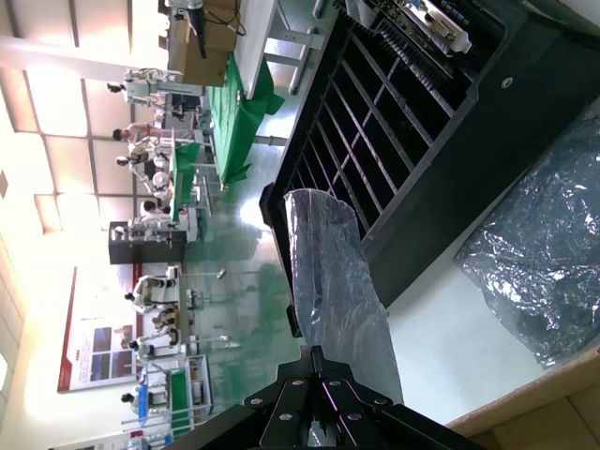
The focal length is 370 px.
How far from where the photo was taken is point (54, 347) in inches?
286.86

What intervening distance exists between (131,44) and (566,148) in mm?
7021

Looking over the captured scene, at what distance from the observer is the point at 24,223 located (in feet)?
25.204

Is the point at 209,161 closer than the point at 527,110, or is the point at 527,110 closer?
the point at 527,110

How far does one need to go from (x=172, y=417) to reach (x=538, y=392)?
6.803 meters

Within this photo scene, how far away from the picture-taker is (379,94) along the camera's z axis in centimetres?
49.6

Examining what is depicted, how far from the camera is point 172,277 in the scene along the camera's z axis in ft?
15.856

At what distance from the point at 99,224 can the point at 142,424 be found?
5.084 meters

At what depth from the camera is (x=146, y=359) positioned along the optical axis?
6853 millimetres

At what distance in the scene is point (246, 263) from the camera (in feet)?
14.840

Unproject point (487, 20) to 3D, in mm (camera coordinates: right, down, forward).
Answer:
(176, -189, 338)

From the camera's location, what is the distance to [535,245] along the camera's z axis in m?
0.402

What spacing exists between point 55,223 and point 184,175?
5084mm

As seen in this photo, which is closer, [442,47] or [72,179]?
[442,47]

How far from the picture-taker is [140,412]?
592.2 cm

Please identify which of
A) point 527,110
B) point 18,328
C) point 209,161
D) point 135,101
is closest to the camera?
point 527,110

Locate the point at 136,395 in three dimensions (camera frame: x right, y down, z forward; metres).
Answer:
(-2.736, 2.919, 6.190)

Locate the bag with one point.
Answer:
(328, 272)
